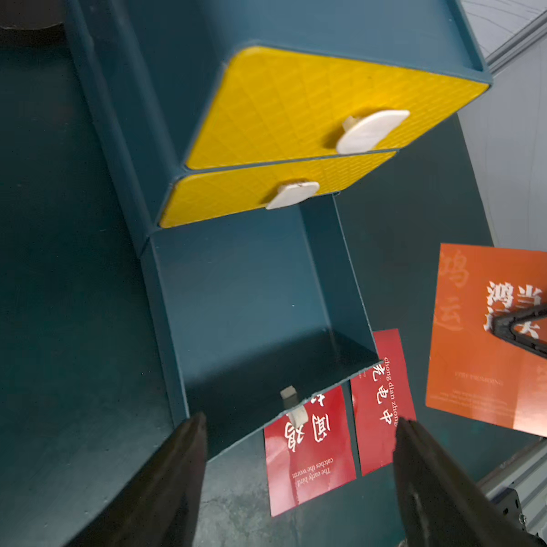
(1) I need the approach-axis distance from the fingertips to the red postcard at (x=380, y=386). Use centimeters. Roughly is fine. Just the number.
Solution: 20
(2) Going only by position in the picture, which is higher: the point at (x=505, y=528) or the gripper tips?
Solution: the gripper tips
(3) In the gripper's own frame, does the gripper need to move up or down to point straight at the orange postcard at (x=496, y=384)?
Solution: down
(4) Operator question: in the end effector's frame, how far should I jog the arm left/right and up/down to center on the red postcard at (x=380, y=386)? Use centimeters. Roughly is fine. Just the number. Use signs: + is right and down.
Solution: 9, 20
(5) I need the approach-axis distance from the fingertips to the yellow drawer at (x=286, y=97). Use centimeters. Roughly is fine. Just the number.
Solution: 7
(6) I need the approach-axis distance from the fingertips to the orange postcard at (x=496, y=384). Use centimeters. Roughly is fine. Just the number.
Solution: 13
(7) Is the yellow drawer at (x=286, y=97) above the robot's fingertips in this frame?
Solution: yes
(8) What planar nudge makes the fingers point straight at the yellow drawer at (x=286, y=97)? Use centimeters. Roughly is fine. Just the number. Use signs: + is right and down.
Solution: -1, -9
